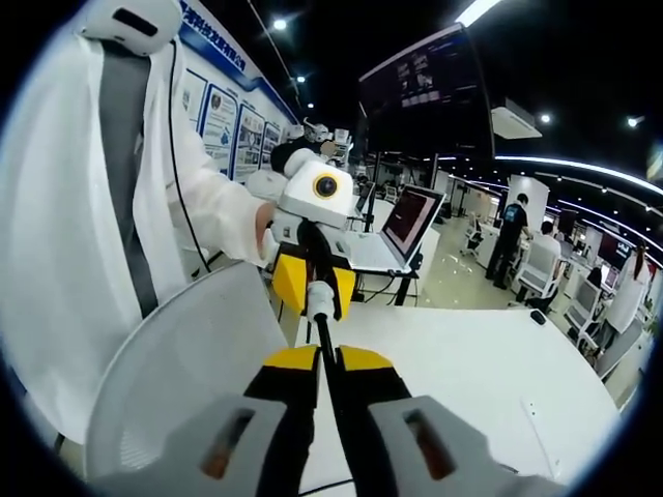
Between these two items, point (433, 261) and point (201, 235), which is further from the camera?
point (433, 261)

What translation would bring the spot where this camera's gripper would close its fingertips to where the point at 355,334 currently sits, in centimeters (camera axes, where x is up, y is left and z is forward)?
(-15.9, -5.9, 41.1)

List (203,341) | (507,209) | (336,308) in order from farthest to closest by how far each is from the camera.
(507,209) > (203,341) > (336,308)

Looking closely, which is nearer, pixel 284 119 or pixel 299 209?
pixel 299 209

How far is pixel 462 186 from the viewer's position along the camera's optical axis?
15.804 feet

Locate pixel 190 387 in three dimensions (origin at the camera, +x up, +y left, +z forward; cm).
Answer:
(-17.3, 17.7, 18.9)

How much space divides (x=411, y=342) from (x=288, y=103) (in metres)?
4.154

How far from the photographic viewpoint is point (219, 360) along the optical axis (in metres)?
0.255

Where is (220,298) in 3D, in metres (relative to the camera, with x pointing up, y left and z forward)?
(-0.072, 0.163, 0.286)

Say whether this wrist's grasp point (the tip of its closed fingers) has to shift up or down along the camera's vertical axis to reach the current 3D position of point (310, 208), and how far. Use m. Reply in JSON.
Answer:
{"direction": "up", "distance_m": 0.106}

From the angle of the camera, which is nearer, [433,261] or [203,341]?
[203,341]

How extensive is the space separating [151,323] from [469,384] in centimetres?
61.5

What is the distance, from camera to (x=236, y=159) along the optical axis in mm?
2375

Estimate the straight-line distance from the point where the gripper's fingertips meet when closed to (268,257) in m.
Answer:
0.100

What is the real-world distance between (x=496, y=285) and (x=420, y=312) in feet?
10.332

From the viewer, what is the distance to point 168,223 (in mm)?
221

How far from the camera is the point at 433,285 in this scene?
100.17 inches

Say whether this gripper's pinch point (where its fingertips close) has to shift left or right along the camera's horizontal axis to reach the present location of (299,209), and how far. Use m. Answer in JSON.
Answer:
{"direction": "left", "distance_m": 0.038}

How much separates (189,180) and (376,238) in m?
0.703

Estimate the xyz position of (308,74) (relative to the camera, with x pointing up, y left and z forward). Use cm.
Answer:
(281.3, 37.1, 264.4)

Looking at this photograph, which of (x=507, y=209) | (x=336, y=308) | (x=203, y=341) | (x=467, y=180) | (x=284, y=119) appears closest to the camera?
(x=336, y=308)

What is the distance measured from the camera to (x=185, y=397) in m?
0.177

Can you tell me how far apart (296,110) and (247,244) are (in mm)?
4503

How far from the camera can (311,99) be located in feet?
11.677

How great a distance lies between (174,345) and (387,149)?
83.9 centimetres

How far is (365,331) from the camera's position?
1.806 ft

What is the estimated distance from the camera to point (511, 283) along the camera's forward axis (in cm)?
262.7
